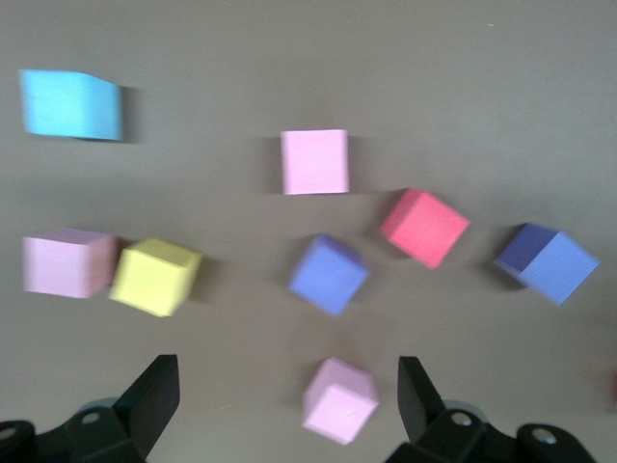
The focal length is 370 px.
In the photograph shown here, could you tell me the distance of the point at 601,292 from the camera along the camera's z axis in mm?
465

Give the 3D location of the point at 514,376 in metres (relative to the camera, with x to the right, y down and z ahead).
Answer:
(0.267, 0.186, 0.488)

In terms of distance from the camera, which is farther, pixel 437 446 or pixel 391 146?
pixel 391 146

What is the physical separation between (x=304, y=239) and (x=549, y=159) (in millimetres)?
302

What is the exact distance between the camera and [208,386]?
493 millimetres

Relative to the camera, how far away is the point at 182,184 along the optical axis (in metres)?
0.44

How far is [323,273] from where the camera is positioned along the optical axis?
399 mm

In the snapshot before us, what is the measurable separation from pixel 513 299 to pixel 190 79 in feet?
1.54

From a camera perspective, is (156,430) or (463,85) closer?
(156,430)

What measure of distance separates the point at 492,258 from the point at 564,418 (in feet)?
0.83

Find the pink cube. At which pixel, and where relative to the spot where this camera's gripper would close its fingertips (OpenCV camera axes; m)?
(338,398), offset (0.042, 0.125, 0.263)

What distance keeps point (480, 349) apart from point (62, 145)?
1.873ft

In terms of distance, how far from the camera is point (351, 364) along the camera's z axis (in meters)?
0.49

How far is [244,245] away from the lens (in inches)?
17.90

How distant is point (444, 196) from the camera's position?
441mm

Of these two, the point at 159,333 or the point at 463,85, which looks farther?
the point at 159,333

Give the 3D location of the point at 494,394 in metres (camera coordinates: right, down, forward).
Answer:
(0.243, 0.211, 0.494)

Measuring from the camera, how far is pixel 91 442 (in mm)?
92
